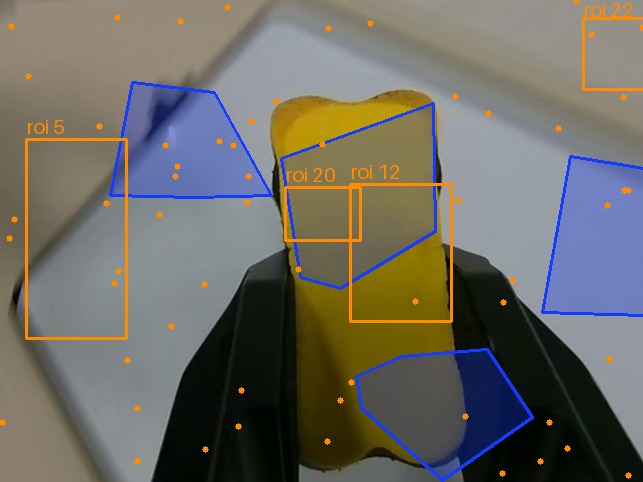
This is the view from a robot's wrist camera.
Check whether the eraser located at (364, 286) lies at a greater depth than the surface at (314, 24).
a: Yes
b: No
b
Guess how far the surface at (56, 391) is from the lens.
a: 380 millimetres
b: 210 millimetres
b
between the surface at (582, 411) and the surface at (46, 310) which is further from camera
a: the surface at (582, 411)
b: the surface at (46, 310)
b
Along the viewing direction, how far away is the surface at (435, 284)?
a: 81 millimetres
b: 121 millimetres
a
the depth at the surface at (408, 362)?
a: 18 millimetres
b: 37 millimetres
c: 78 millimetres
c
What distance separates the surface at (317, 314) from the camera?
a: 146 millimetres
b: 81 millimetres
b
